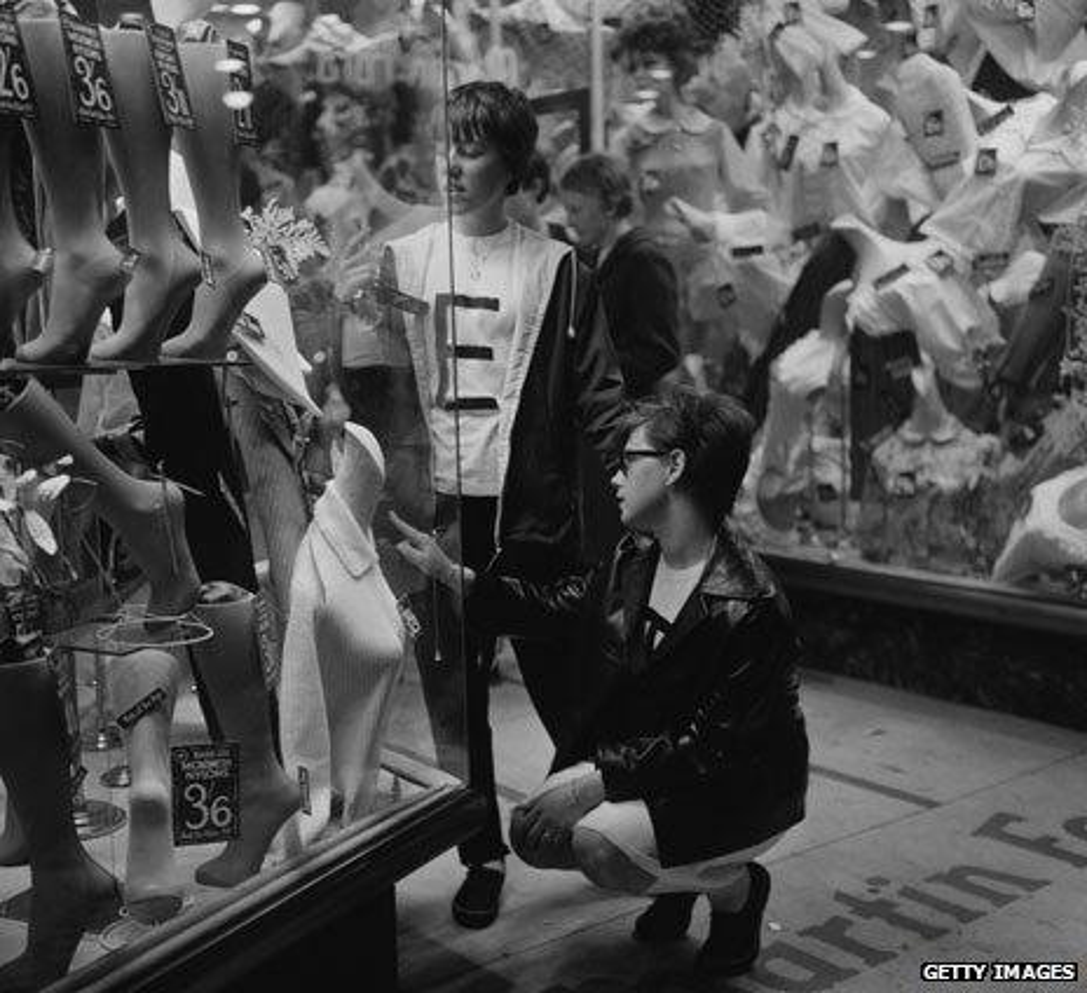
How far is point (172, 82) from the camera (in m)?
1.848
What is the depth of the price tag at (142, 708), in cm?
186.4
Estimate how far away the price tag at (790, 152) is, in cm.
493.8
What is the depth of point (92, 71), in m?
1.731
